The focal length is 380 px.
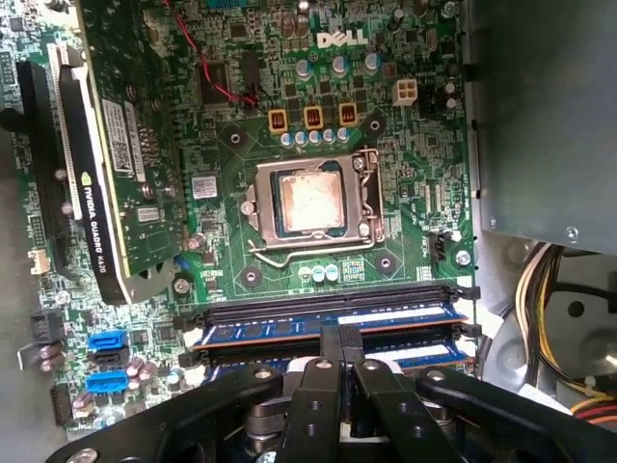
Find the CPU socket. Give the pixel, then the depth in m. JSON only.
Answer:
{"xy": [311, 204], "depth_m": 0.204}

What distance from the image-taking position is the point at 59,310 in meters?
0.212

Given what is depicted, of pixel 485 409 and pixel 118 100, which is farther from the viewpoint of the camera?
pixel 118 100

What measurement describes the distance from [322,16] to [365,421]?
0.628 ft

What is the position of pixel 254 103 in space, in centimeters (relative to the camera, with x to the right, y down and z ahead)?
(-2.8, -6.9, 20.0)

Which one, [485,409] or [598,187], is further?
[598,187]

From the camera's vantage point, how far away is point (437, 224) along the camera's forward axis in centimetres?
21.1

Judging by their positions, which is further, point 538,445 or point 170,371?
point 170,371

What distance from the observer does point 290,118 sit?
203mm

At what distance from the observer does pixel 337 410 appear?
89 mm

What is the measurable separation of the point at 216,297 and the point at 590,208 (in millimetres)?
177

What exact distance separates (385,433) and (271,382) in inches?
1.44

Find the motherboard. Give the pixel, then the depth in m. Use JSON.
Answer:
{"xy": [385, 126], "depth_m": 0.204}

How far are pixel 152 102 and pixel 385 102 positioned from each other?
0.117 m

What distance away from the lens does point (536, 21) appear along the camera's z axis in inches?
6.03

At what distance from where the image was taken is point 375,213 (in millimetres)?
207

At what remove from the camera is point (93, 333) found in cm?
21.4

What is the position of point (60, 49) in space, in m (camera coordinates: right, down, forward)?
(-0.121, -0.090, 0.183)

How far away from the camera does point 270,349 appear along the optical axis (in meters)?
0.195
